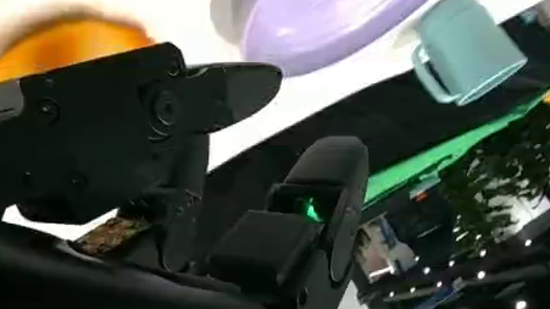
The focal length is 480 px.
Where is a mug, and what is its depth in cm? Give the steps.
Pixel: (472, 55)
Edges: (423, 82), (494, 22)
Apparent size = √((494 - 423)² + (82 - 22)²) = 93 px
Real size ≈ 9.0 cm
Depth = focal length · real size / apparent size = 480 · 9.0 / 93 = 46.5 cm
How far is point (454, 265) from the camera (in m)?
4.53
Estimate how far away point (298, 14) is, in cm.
32.7
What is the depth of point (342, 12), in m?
0.36
